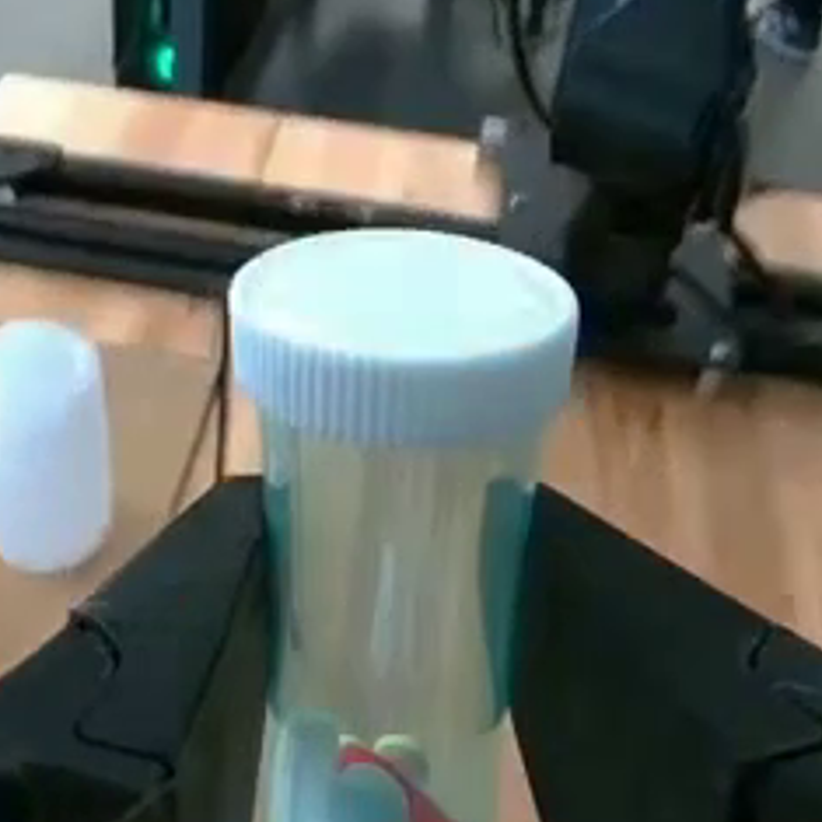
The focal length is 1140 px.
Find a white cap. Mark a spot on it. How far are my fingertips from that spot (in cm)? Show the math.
Where the fingertips would meet: pixel (402, 536), depth ≈ 11.0 cm
White cap: pixel (404, 330), depth ≈ 8.6 cm
Ahead = object depth - fingertip depth = 8.6 - 11.0 = -2.4 cm
Right of the fingertips ≈ -0.2 cm
Down from the fingertips ≈ -2.0 cm
Distance = √(ahead² + right² + down²) = √((-2.4)² + (-0.2)² + (-2.0)²) = 3.1 cm
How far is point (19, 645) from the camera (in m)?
0.28
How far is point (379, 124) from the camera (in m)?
2.11
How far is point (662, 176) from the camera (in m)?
0.53
